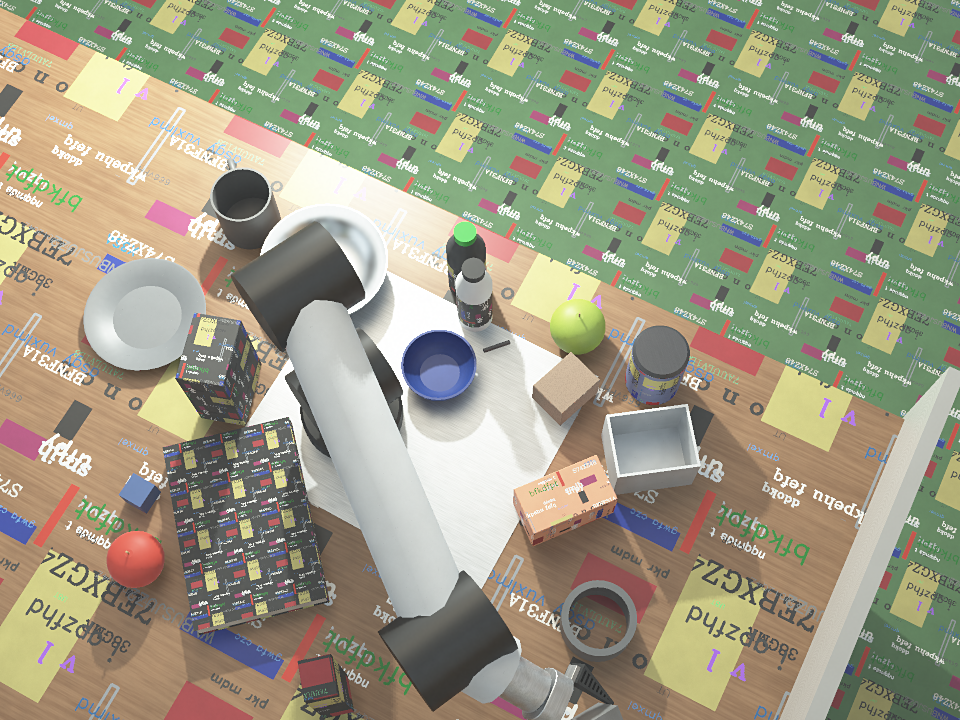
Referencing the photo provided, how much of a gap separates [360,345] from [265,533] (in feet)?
1.17

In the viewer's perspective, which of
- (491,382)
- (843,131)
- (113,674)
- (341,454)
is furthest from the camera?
(843,131)

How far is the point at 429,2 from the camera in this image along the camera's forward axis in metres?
2.90

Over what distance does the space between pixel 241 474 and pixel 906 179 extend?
5.581 feet

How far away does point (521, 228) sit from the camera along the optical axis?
2.69 meters

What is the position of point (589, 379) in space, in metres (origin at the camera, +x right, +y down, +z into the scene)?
(0.145, 0.026, 1.689)

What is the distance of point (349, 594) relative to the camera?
1638 mm

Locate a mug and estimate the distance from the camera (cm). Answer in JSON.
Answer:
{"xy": [244, 202], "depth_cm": 184.5}

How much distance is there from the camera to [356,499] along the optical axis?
1.37 metres

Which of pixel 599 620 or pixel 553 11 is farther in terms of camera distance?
pixel 553 11

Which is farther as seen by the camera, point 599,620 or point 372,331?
point 372,331

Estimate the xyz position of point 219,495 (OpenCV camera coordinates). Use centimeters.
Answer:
(-33.9, 17.6, 165.6)

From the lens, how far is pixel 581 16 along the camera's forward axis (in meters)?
2.88

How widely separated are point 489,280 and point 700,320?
3.395 feet

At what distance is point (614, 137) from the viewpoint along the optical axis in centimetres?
276.8

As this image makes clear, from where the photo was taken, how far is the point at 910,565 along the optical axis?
7.927 feet

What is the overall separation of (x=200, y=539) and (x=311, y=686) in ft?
1.00

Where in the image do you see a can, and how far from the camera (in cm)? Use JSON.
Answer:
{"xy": [657, 364], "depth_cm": 163.1}

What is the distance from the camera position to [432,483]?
1.69 m
